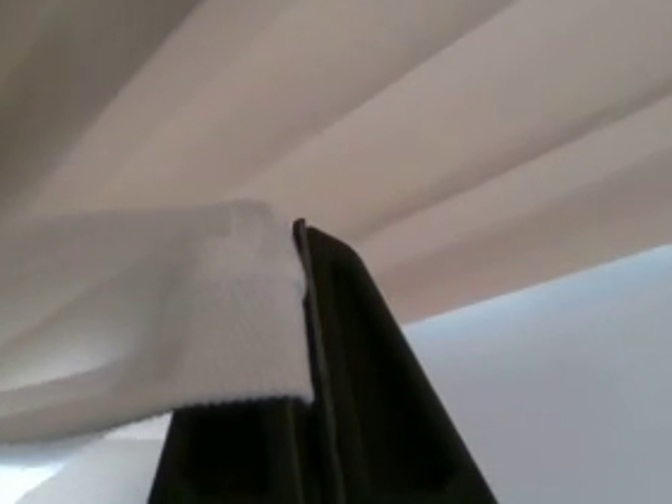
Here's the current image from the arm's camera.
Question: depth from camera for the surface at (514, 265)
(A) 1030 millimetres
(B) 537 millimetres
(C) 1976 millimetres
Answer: A

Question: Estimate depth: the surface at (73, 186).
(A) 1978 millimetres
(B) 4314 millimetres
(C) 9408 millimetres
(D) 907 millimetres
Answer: D

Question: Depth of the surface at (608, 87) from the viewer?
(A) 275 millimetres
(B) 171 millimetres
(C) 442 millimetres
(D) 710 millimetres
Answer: D

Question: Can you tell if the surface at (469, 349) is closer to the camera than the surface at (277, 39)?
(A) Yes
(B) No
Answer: B

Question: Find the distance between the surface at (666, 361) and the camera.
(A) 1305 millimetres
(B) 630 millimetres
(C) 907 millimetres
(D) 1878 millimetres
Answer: C

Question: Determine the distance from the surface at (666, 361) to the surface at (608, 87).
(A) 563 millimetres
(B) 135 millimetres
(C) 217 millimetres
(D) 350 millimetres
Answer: D

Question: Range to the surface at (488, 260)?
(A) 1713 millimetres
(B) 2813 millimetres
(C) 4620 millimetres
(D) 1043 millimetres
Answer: D

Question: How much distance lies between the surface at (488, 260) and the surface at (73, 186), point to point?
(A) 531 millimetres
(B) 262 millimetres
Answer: A

